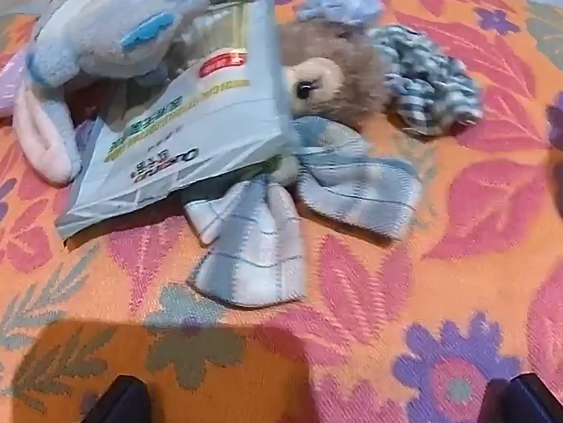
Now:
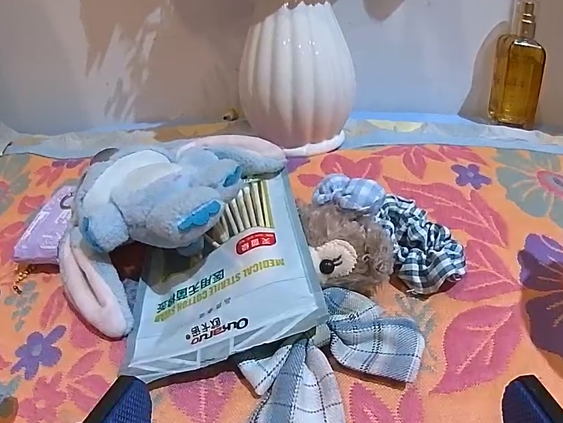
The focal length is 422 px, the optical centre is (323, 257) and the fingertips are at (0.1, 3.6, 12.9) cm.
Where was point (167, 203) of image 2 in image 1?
[114, 20]
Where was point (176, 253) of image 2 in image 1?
[135, 84]
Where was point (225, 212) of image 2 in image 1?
[196, 36]
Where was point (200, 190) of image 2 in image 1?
[153, 2]
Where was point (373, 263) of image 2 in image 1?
[362, 86]
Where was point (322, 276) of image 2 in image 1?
[297, 101]
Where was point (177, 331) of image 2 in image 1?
[123, 169]
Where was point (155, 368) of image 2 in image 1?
[91, 213]
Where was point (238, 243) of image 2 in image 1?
[202, 66]
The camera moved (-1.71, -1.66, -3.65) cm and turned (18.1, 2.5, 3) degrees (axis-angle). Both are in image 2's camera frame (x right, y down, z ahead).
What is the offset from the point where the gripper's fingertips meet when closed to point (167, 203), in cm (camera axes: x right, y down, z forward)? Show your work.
Same point in image 1: (114, 20)
Lens distortion: too large to triangulate
Depth ~ 17.5 cm
Right of the camera ~ -6.9 cm
Down from the camera ~ -2.4 cm
From the fingertips = (right, down, depth) - fingertips = (-6.9, -2.4, 17.5) - (0.1, 3.6, 12.9) = (-7.0, -6.0, 4.6) cm
Between the fingers? no
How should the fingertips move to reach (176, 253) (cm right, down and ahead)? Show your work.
Same point in image 1: (135, 84)
Lens distortion: too large to triangulate
Depth ~ 22.0 cm
Right of the camera ~ -8.0 cm
Down from the camera ~ -0.2 cm
From the fingertips = (right, down, depth) - fingertips = (-8.0, -0.2, 22.0) - (0.1, 3.6, 12.9) = (-8.1, -3.8, 9.1) cm
Between the fingers? no
